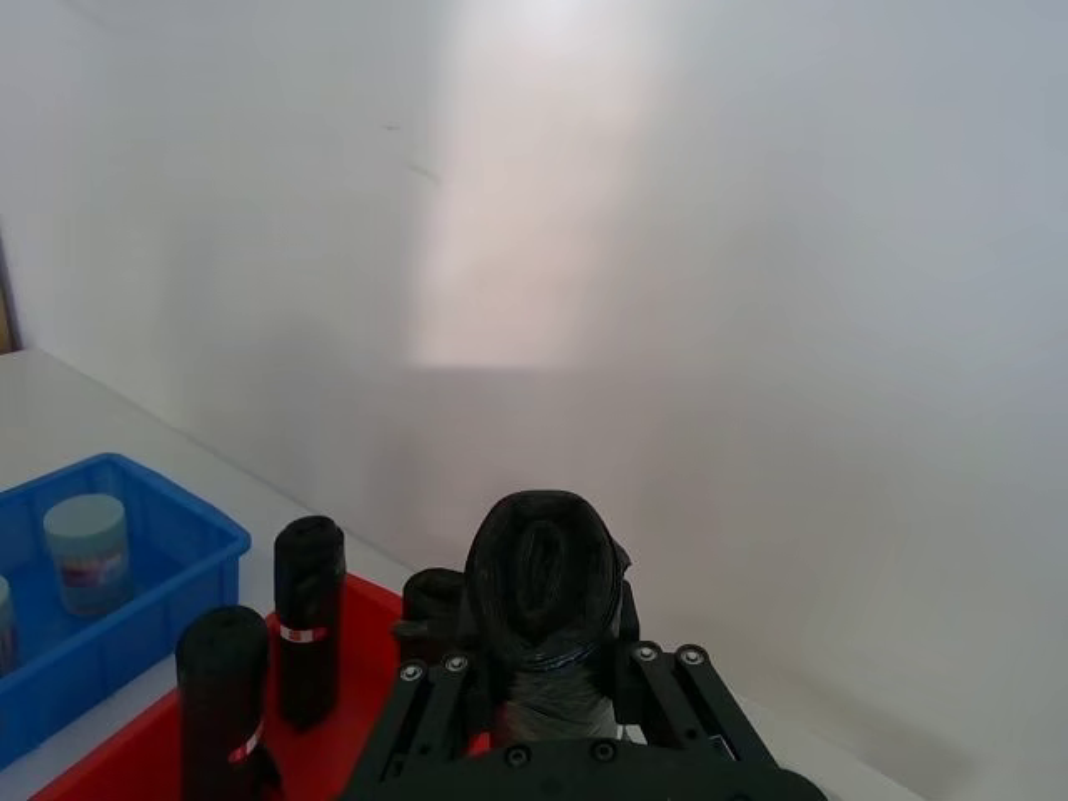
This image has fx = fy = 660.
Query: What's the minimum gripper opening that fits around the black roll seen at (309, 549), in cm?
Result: Approximately 3.6 cm.
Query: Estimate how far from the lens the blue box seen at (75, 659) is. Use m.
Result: Its depth is about 0.404 m.
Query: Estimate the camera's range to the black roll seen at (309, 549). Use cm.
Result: 38.8 cm from the camera.
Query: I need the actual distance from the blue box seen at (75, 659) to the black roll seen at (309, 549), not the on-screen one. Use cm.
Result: Roughly 16.9 cm in a straight line.
